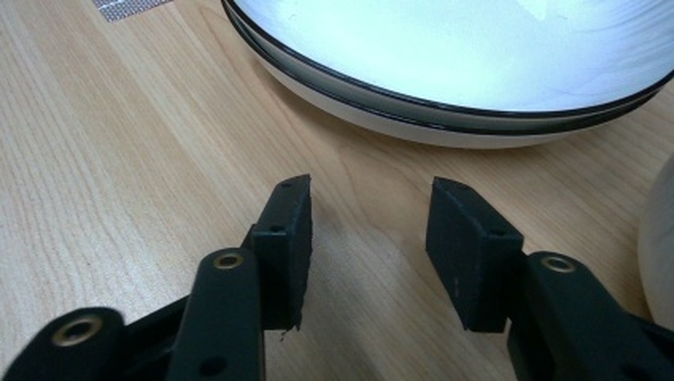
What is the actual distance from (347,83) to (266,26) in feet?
0.197

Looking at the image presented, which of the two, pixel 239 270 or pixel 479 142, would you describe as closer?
pixel 239 270

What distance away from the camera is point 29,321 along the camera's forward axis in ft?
0.309

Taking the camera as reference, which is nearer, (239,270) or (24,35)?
(239,270)

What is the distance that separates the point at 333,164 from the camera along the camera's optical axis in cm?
12.6

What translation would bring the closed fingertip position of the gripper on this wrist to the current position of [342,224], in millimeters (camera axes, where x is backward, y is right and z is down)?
(-1, -7, 5)

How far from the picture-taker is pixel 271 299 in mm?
71

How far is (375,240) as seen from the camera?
111 millimetres

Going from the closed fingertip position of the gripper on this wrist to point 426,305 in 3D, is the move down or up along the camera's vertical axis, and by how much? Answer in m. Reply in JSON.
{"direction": "down", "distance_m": 0.027}

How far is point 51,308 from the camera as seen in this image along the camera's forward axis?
96mm

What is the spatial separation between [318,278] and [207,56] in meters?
0.112

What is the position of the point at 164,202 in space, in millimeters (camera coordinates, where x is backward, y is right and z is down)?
(-115, -57, 4)

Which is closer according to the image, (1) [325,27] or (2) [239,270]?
(2) [239,270]

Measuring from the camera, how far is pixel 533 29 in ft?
0.508

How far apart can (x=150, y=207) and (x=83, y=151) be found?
37mm

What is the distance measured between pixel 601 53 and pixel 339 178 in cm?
11.5

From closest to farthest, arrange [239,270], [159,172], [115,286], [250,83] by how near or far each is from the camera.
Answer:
[239,270], [115,286], [159,172], [250,83]

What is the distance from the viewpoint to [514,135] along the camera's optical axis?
9.5cm

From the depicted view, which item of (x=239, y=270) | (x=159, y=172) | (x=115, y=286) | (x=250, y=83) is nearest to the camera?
(x=239, y=270)

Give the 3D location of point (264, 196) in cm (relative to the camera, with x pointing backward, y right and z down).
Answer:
(-11.8, -2.4, 0.2)

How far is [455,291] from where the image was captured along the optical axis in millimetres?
79

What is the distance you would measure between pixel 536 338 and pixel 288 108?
11.2cm

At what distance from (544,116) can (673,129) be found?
0.104 metres

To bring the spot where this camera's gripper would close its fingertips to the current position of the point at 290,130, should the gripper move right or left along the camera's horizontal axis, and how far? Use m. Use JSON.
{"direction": "left", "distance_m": 0.027}

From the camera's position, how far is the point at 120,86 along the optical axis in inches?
5.55

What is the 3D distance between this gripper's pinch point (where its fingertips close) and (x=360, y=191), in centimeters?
1.0

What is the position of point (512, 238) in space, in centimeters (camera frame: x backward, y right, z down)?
(-6.8, 3.5, 1.0)
